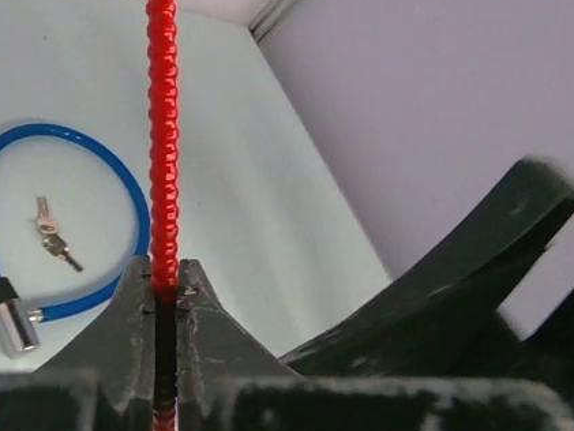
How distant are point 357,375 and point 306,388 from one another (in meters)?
0.17

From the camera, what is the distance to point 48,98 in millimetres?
579

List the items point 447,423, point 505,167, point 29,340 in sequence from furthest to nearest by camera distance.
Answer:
point 505,167
point 29,340
point 447,423

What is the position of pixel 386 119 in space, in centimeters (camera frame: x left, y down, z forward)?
(-14.4, -14.5, 91.9)

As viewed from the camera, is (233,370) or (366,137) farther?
(366,137)

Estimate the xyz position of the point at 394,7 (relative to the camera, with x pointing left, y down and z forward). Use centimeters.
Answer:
(-15.4, -30.8, 90.1)

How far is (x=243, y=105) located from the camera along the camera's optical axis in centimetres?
84.6

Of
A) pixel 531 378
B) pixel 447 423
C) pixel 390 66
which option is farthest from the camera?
pixel 390 66

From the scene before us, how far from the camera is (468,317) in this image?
0.673ft

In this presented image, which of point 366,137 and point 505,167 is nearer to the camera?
point 505,167

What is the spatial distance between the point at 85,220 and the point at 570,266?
1.934ft

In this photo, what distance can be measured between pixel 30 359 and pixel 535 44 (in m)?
0.70

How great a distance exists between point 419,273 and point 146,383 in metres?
0.14

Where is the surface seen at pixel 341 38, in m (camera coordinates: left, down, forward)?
(-0.082, -0.281, 0.955)

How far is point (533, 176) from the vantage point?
0.20 metres

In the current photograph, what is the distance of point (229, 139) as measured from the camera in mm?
774

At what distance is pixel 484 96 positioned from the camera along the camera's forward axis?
2.743 feet

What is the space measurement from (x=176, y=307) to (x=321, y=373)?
0.10 meters

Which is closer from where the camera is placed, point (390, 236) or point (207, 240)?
point (207, 240)

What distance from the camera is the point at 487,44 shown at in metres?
0.83

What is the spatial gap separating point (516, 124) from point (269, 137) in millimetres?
318

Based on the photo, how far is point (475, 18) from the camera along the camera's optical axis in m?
0.84

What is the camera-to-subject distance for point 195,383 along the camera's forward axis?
0.248ft
